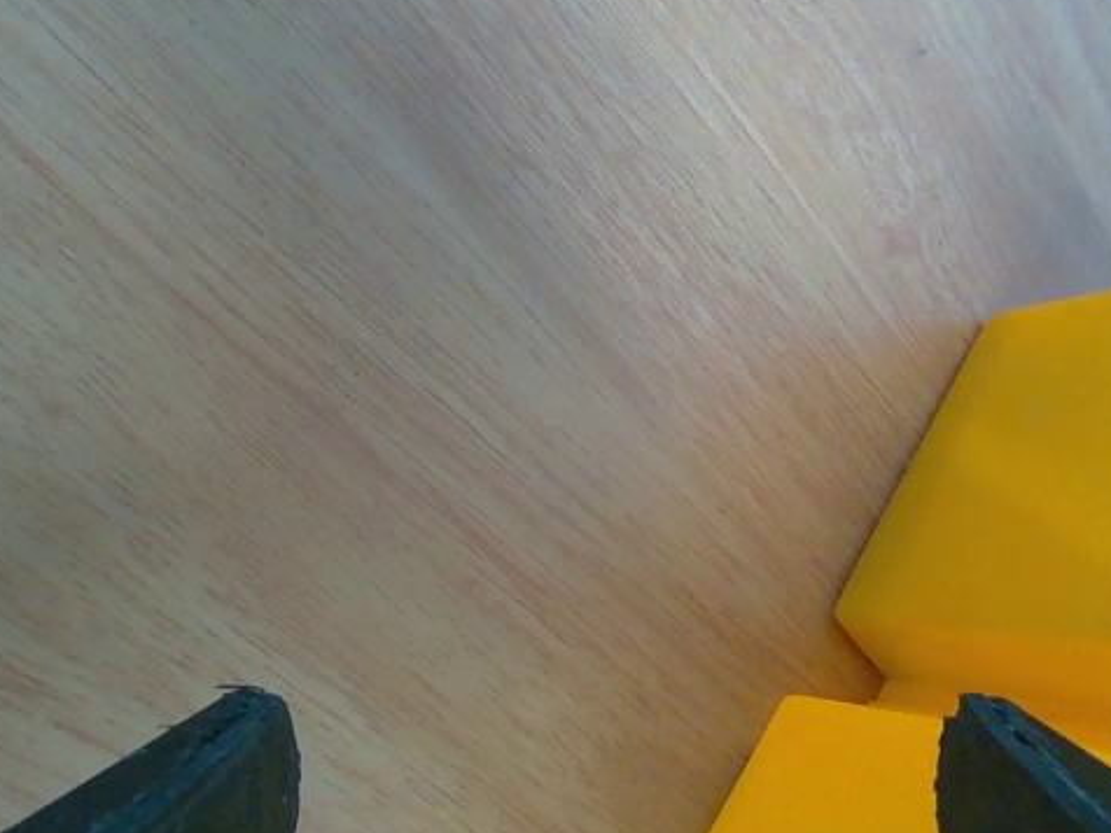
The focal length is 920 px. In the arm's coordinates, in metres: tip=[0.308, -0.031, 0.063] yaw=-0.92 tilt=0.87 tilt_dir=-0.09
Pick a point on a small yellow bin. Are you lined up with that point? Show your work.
Small yellow bin: at (1056, 565)
Spot straight below the gripper: (388, 685)
Error right in the image ≈ 0.100 m
Error up in the image ≈ 0.019 m
Image right, in the arm's axes = (cos(yaw), sin(yaw)) = (cos(-0.92), sin(-0.92)) = (0.606, -0.796)
Image up, in the arm's axes = (-sin(yaw), cos(yaw)) = (0.796, 0.606)
Move = error right · image right + error up · image up = 0.100 · (0.606, -0.796) + 0.019 · (0.796, 0.606) = (0.076, -0.068) m
Target = tip + move = (0.308, -0.031) + (0.076, -0.068) = (0.384, -0.099) m
Distance to move = √(0.076² + (-0.068)²) = 0.102 m
Lined up (within 0.02 m)? 0.102 ≥ 0.02, so no
